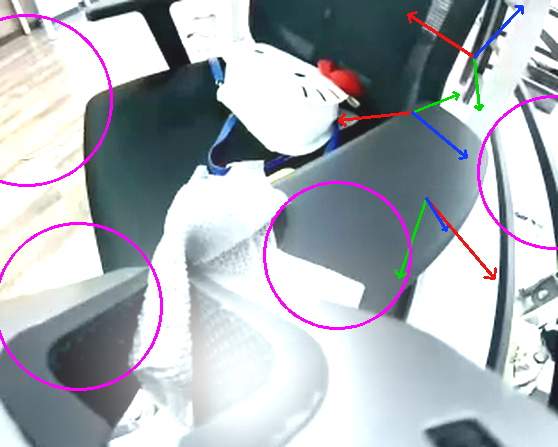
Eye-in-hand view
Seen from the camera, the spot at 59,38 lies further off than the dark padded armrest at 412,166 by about 1246 millimeters.
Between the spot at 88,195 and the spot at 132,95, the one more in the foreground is the spot at 88,195.
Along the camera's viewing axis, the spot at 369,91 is 400 millimeters out.
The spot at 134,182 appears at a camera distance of 354 millimeters.
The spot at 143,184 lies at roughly 355 millimeters from the camera.
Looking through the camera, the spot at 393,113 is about 386 millimeters away.
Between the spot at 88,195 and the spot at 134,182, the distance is 92 millimeters.
